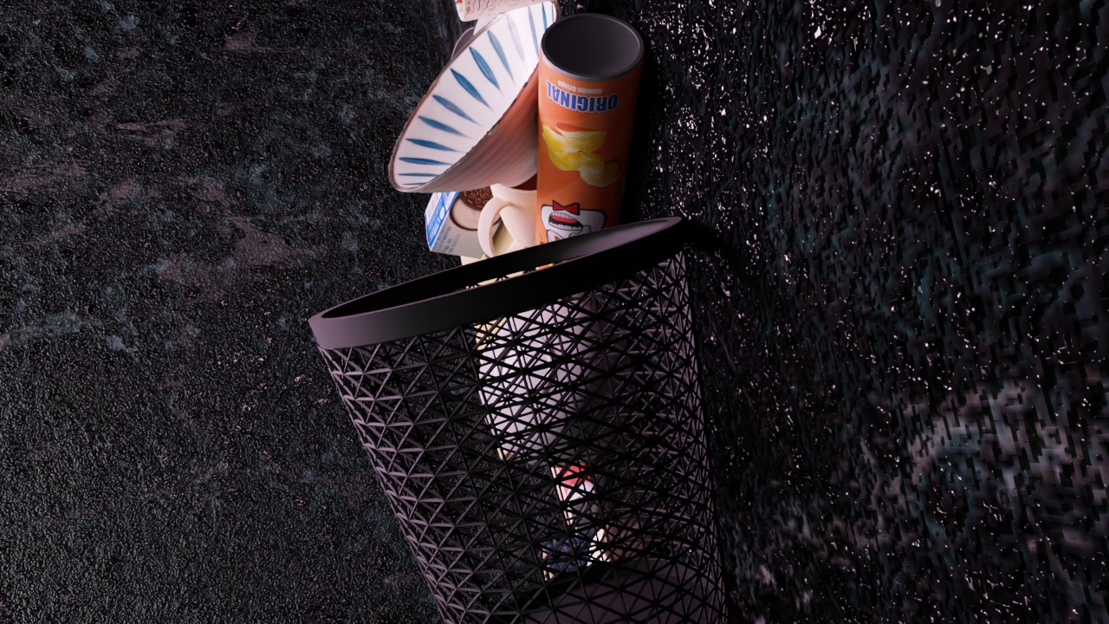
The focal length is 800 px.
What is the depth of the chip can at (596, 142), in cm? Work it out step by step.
Edge pixels: (592, 14), (587, 233)
Physical size across the line of sight ≈ 15.3 cm
Size in the image = √((592 - 587)² + (233 - 14)²) = 219 px
Depth = focal length · physical size / size in the image = 800 · 15.3 / 219 = 55.9 cm
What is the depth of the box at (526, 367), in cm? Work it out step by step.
Edge pixels: (534, 309), (534, 455)
Physical size across the line of sight ≈ 14.3 cm
Size in the image = 455 - 309 = 146 px
Depth = focal length · physical size / size in the image = 800 · 14.3 / 146 = 78.4 cm
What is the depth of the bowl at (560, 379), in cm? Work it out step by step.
Edge pixels: (575, 294), (574, 464)
Physical size across the line of sight ≈ 13.2 cm
Size in the image = √((575 - 574)² + (464 - 294)²) = 170 px
Depth = focal length · physical size / size in the image = 800 · 13.2 / 170 = 62.1 cm
